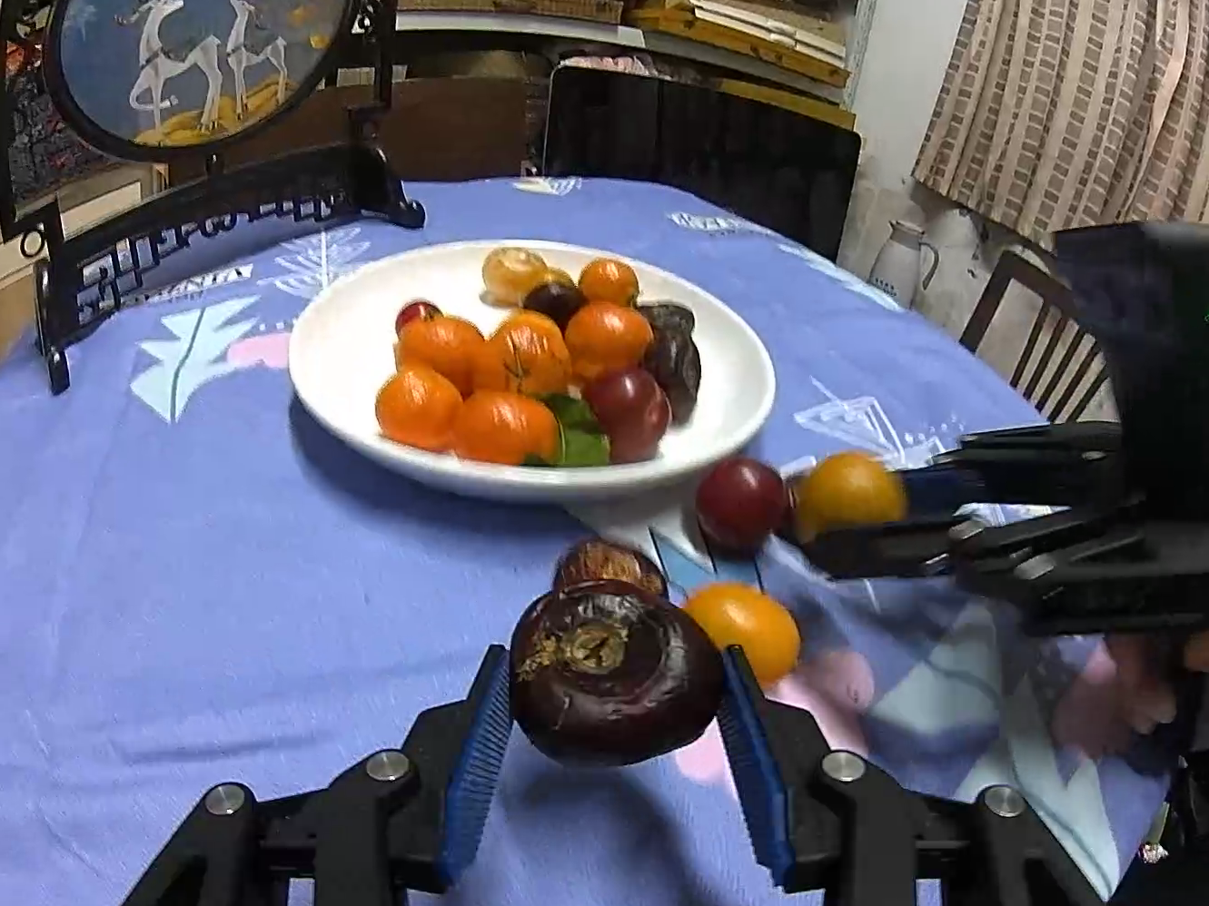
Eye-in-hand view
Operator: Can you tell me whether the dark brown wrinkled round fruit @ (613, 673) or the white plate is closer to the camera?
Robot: the dark brown wrinkled round fruit
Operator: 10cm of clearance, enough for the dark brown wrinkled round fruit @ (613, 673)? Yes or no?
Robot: Yes
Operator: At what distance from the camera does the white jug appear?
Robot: Around 128.0cm.
